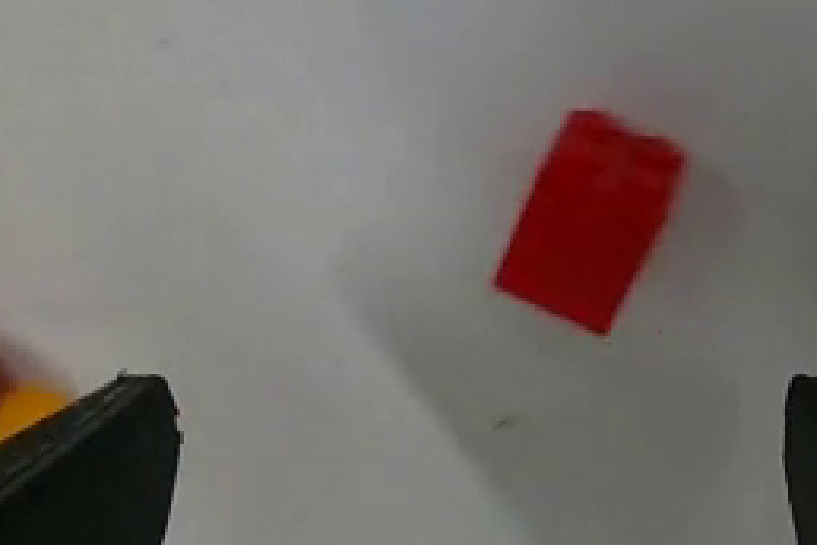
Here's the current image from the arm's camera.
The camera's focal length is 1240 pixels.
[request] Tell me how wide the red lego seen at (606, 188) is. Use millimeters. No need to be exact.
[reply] 15
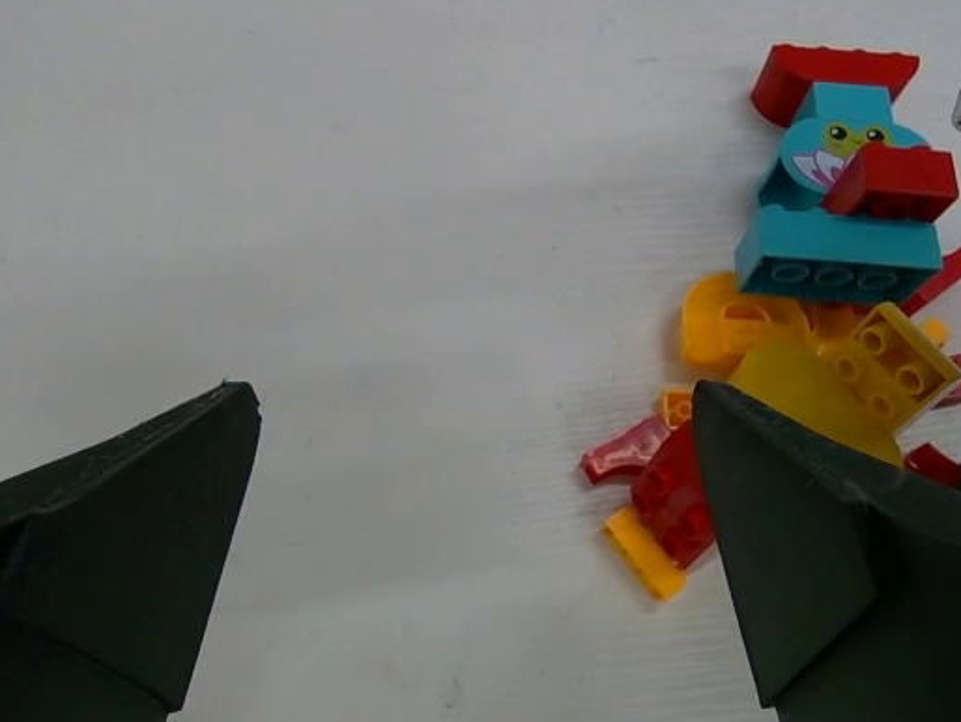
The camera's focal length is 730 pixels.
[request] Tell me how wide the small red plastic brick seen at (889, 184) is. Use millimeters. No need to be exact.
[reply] 24
